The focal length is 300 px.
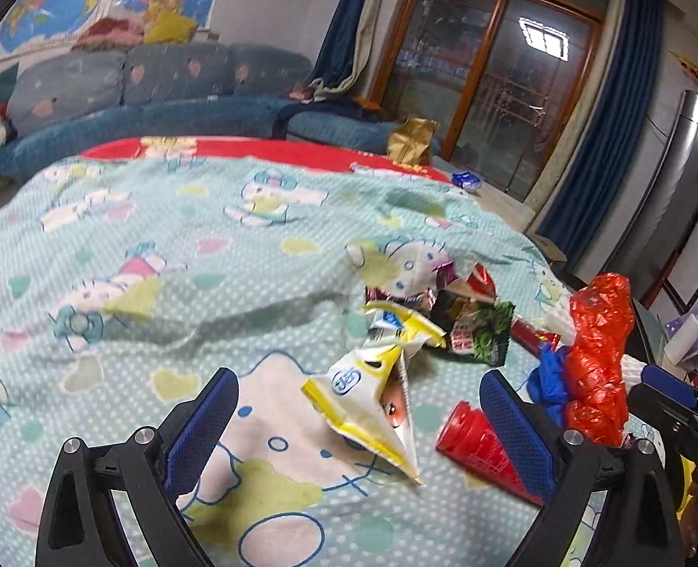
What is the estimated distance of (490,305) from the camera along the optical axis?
20.2 centimetres

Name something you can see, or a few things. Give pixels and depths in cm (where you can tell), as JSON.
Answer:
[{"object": "cartoon-print blanket", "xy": [176, 272]}, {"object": "red plastic bag", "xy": [599, 355], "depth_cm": 15.8}, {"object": "yellow-and-white wrapper", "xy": [369, 404], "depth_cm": 12.3}]

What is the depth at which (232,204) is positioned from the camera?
29.0cm

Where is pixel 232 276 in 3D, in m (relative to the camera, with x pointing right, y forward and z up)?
(-0.074, 0.182, 0.005)

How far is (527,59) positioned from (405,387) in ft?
8.844

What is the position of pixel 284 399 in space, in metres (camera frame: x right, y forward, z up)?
(-0.034, 0.146, -0.060)

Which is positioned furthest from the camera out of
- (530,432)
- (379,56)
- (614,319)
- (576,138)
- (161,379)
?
(379,56)

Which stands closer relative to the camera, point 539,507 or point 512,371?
point 539,507

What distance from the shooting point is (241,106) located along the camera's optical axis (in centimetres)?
166.9

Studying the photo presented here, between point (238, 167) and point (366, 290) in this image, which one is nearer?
point (366, 290)

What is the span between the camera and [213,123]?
1.511 m

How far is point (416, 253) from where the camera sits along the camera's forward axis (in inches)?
10.18

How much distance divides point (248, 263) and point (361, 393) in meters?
0.138

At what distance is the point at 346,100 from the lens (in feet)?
7.000

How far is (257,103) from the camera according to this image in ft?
5.847

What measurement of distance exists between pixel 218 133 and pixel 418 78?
5.905ft

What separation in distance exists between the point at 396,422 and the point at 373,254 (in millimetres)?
133

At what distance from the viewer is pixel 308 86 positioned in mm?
2217
